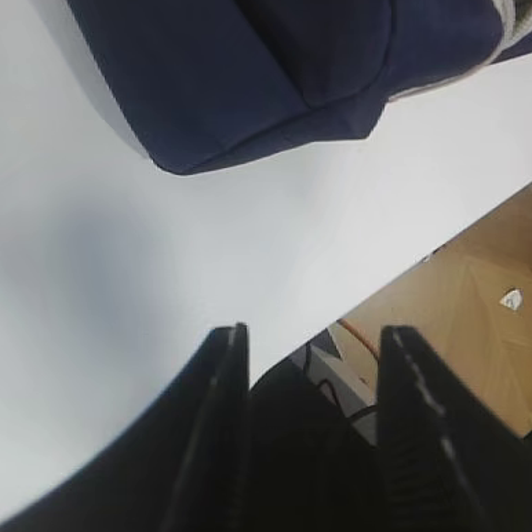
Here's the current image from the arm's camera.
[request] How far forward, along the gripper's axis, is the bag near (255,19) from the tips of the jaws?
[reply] 11.2 cm
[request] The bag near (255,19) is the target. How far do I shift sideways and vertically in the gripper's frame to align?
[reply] 1.8 cm left, 4.9 cm up
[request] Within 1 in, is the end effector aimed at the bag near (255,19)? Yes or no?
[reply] no
